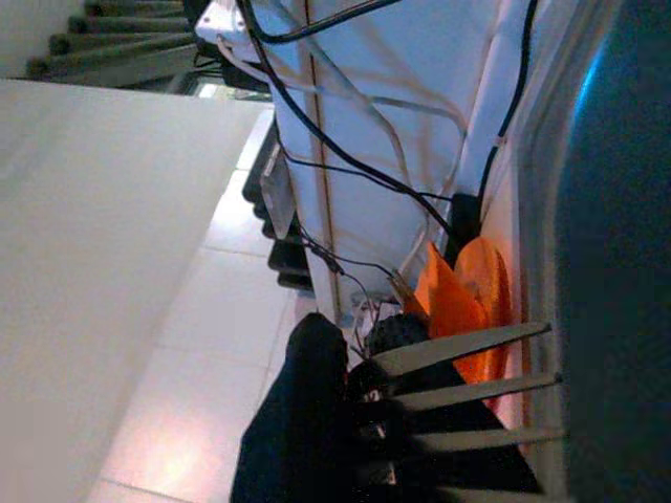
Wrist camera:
From the camera's viewpoint, the closer of the point at (x=516, y=134) and the point at (x=566, y=129) is the point at (x=566, y=129).
From the camera's viewpoint, the closer of the point at (x=202, y=244) and the point at (x=591, y=225) is the point at (x=591, y=225).
From the camera's viewpoint, the closer of the point at (x=561, y=232) and the point at (x=410, y=257) is the point at (x=561, y=232).
In this image, the depth of the point at (x=437, y=48) is roughly 14.1 in.
Straight-line distance, the point at (x=410, y=257) to the point at (x=202, y=244): 23.5 in.
Between the point at (x=566, y=129) and the point at (x=516, y=134), the distance is 3.9 in.
